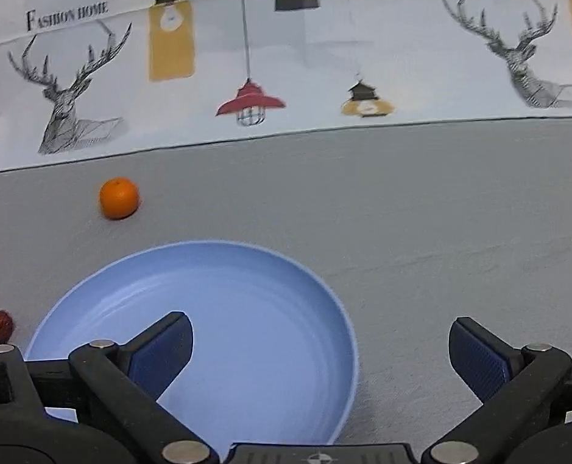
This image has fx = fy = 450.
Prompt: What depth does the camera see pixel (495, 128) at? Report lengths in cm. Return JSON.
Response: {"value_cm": 47.3}

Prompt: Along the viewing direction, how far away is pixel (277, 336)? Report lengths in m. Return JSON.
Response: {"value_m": 0.273}

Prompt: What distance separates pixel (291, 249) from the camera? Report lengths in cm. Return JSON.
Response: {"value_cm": 34.4}

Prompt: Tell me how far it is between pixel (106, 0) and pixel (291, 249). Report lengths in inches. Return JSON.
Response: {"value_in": 18.0}

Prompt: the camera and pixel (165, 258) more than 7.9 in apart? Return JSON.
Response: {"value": true}

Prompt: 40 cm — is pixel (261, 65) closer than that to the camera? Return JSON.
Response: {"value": false}

